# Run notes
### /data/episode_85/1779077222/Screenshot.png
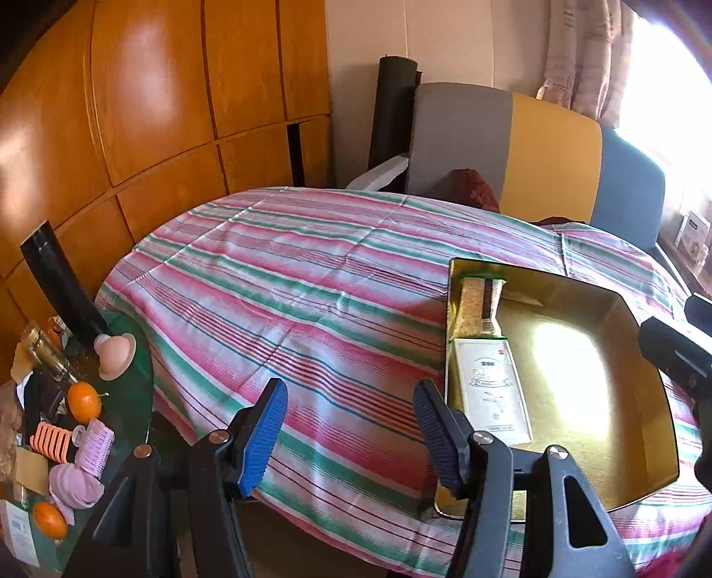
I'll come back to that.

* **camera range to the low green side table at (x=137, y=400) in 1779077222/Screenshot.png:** 23.7 cm
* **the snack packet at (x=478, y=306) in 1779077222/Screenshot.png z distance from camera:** 26.7 cm
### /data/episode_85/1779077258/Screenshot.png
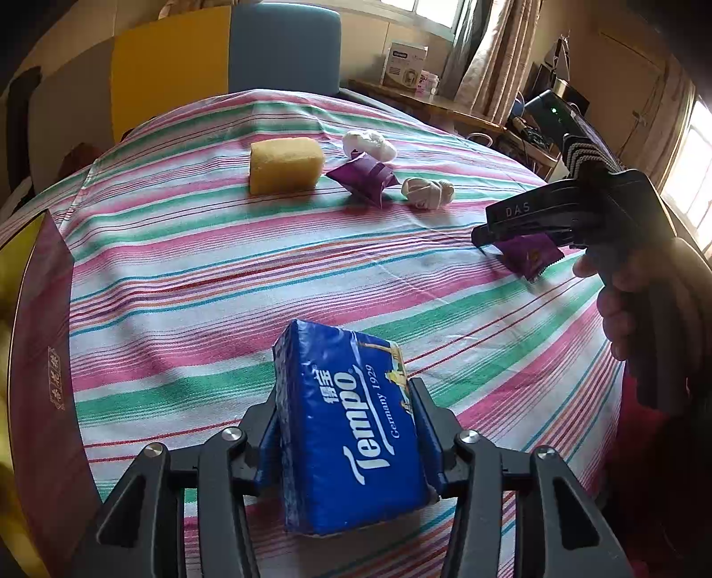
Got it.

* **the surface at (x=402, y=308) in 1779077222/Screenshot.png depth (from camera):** 32.1 cm
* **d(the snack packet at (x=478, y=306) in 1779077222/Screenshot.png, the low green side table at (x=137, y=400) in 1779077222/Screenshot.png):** 40.1 cm
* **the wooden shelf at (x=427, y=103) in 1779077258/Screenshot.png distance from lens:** 66.3 cm
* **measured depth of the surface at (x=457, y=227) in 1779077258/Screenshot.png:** 23.9 cm
